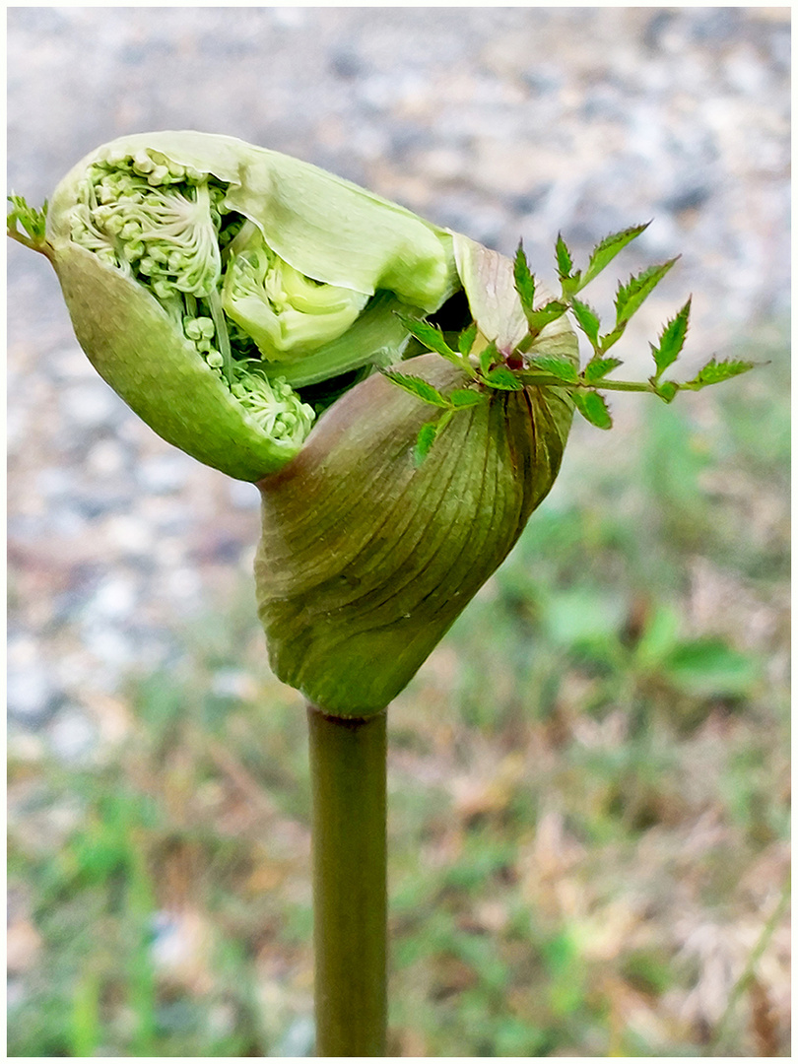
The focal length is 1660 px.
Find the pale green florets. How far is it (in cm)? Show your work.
Position in the image: (189, 270)
Edge pixels: (106, 160), (313, 420)
Size in pixels = sqrt((313 - 106)**2 + (420 - 160)**2) = 332 px
Physical size ~ 4.3 cm
Distance = focal length * physical size / size in pixels = 1660 * 4.3 / 332 = 21.5 cm
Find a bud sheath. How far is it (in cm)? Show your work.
Position in the image: (396, 529)
Edge pixels: (281, 676), (571, 334)
Size in pixels = sqrt((571 - 281)**2 + (676 - 334)**2) = 448 px
Physical size ~ 6.1 cm
Distance = focal length * physical size / size in pixels = 1660 * 6.1 / 448 = 22.6 cm
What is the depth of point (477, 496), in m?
0.223
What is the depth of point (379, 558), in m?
0.225
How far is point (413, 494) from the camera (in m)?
0.221
